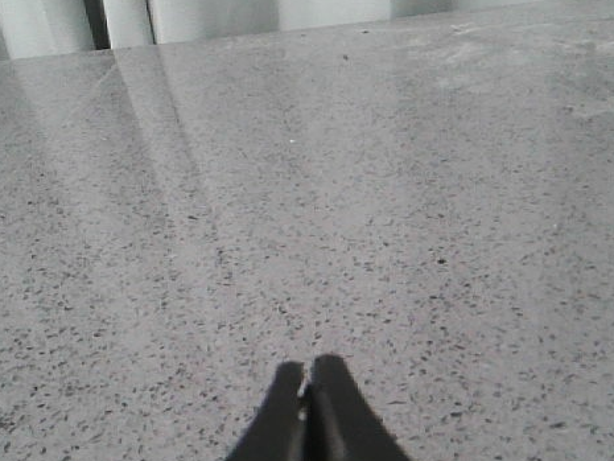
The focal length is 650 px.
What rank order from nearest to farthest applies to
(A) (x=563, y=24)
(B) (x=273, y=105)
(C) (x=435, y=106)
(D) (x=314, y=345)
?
(D) (x=314, y=345)
(C) (x=435, y=106)
(B) (x=273, y=105)
(A) (x=563, y=24)

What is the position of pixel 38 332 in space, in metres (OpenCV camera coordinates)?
(-0.104, 0.039, 0.253)

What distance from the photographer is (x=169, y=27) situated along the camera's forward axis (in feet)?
2.050

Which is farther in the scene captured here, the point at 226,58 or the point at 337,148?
the point at 226,58

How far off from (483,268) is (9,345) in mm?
185

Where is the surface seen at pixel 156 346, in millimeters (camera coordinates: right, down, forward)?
(-55, 43, 238)

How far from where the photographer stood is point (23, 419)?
0.214 metres

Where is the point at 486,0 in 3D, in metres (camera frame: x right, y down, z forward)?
(0.170, -0.218, 0.620)

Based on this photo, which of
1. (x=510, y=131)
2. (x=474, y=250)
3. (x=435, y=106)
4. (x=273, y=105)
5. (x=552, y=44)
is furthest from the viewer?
(x=552, y=44)

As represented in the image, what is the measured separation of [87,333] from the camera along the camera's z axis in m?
0.249

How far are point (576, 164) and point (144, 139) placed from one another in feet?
0.850

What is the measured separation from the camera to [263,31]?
636 millimetres

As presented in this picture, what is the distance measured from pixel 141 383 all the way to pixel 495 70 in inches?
13.55

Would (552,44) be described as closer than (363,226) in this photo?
No

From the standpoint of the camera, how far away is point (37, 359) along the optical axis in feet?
0.785

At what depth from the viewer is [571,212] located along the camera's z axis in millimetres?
286

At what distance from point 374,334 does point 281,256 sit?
6.7 cm

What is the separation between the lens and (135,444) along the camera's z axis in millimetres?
199

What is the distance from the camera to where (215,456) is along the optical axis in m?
0.192

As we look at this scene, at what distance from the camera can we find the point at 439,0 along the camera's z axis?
619mm

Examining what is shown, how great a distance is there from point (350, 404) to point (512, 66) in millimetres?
415

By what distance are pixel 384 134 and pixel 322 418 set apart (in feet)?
1.010

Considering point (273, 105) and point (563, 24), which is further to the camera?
point (563, 24)
